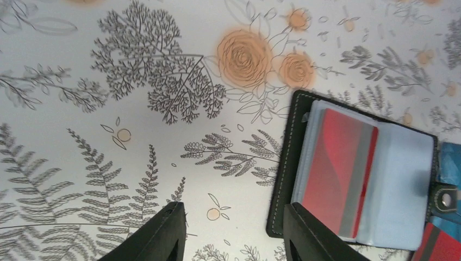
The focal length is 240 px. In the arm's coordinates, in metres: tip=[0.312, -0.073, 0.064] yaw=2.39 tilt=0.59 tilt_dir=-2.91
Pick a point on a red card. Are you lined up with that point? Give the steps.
Red card: pixel (332, 168)
Spot straight below the gripper: (205, 188)
Offset right in the picture ≈ 0.089 m
Offset up in the picture ≈ 0.008 m
Picture right, in the arm's axes = (cos(yaw), sin(yaw)) = (cos(2.39), sin(2.39)) = (-0.731, 0.683)
Picture up, in the arm's axes = (-sin(yaw), cos(yaw)) = (-0.683, -0.731)
Move = offset right * picture right + offset up * picture up = 0.089 * (-0.731, 0.683) + 0.008 * (-0.683, -0.731) = (-0.071, 0.055) m
Target = tip + move = (0.312, -0.073) + (-0.071, 0.055) = (0.241, -0.018) m
Distance to move = sqrt((-0.071)^2 + 0.055^2) = 0.090 m
Lined up (within 0.02 m)? 0.090 >= 0.02, so no
